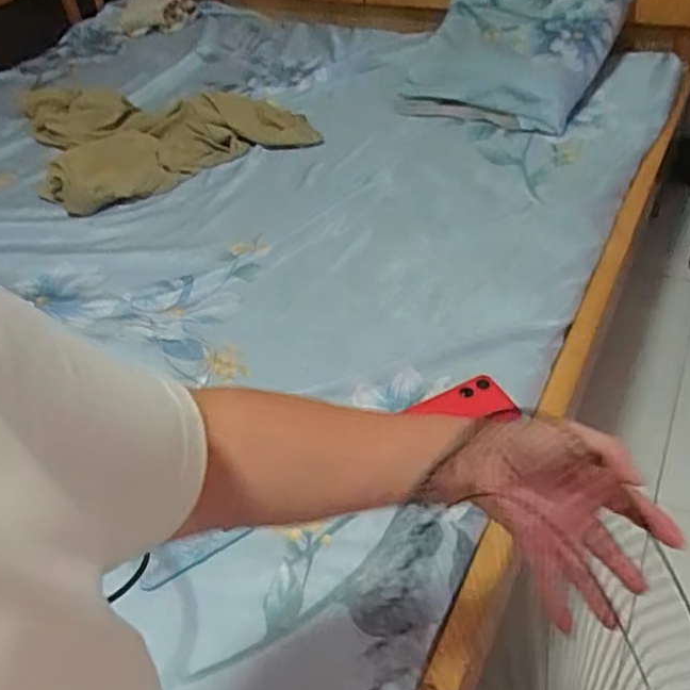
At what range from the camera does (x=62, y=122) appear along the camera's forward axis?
1.378 meters

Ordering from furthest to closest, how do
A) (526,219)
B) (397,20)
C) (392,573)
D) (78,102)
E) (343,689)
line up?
(397,20), (78,102), (526,219), (392,573), (343,689)

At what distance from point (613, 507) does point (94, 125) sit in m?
1.221

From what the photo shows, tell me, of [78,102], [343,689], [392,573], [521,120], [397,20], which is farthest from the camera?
[397,20]

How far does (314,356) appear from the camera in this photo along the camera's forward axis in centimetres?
89.5

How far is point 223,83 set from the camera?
1.543 meters

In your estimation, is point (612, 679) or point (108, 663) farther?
point (612, 679)

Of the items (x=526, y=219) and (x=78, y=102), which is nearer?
(x=526, y=219)

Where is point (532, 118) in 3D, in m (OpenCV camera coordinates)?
(0.340, -0.409, 1.213)

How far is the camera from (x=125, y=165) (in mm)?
1205

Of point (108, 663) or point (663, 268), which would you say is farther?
point (663, 268)

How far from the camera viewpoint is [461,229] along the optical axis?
1.023m

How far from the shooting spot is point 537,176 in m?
1.119

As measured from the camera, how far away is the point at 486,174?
3.664 ft

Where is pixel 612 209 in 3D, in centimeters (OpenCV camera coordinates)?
(39.8, -20.2, 99.9)

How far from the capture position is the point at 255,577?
651 mm

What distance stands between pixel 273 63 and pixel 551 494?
134.7 centimetres

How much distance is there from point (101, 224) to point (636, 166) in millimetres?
886

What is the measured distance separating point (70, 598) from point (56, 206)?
1.098m

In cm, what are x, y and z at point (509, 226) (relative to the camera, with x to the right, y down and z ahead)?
(25.4, -18.3, 103.5)

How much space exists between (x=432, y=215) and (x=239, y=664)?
712mm

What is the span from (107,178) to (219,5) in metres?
0.941

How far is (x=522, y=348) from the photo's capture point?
0.826 metres
